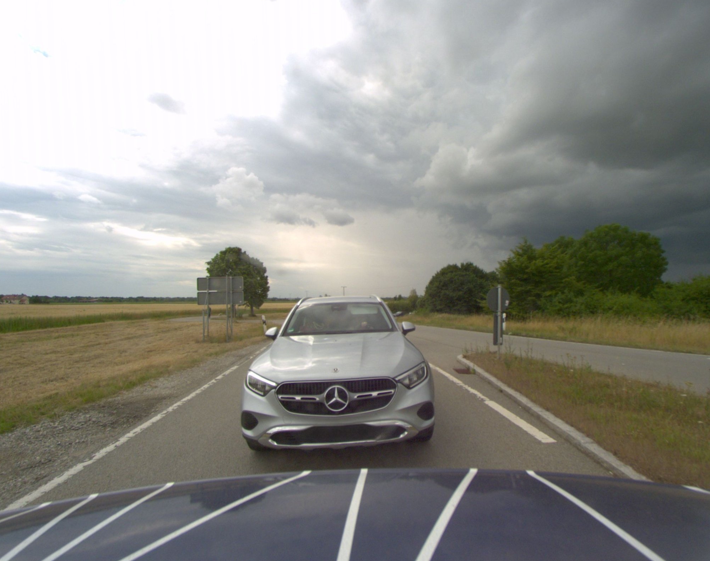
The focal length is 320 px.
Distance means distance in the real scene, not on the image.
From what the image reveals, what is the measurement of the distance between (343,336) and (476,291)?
3758 centimetres

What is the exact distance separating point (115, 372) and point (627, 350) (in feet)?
52.3

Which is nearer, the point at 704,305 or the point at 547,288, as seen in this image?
the point at 704,305

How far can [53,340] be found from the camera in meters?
15.7

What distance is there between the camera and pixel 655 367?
7.45 m

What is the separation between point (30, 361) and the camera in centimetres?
1059

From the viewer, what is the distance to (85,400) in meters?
5.63

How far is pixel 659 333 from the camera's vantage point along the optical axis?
12.5m

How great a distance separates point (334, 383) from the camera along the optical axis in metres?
2.72

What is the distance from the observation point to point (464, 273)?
42.1m

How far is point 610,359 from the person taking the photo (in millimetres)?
8761

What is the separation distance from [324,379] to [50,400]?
6531 millimetres

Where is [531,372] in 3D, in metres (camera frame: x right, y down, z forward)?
(3.53, 1.84, 6.19)

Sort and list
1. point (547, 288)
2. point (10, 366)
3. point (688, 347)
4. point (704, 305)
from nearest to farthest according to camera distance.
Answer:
point (10, 366) < point (688, 347) < point (704, 305) < point (547, 288)

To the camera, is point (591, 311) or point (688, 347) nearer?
point (688, 347)

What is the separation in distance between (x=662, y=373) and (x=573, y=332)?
30.8 feet

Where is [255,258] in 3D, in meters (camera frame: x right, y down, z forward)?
(-13.56, -2.90, 45.19)

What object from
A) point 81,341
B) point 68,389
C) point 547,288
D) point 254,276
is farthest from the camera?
point 254,276

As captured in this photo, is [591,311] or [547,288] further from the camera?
[547,288]

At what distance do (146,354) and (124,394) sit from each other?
7.30 metres

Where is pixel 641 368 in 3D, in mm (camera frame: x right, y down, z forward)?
(6958, 2123, 7447)

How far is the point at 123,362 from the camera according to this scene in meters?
10.3

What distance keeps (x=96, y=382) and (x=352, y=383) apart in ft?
26.2
